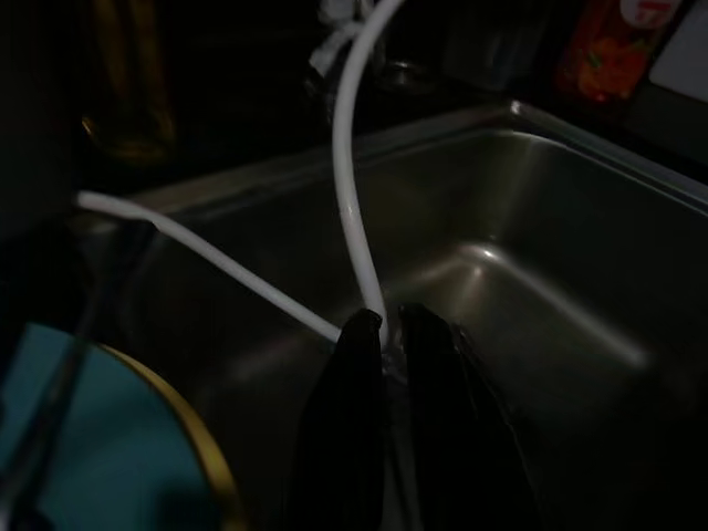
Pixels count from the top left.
Q: What's the depth of the white hose at (349,188) in this frame (m)? Answer in JSON.
A: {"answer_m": 0.249}
Q: Point (259,197) to the white hose at (349,188), how far (m)? Answer in JSON.
A: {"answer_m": 0.126}
Q: Which is more close to camera, point (665,385) or point (94,422)? Answer in JSON.
A: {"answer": "point (94,422)"}
Q: Point (259,197) nearer to the lens than point (690,358)? Answer in JSON.
A: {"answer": true}
Q: How far is point (690,358) away from point (665,385) (m)? Answer in JSON.
A: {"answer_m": 0.038}
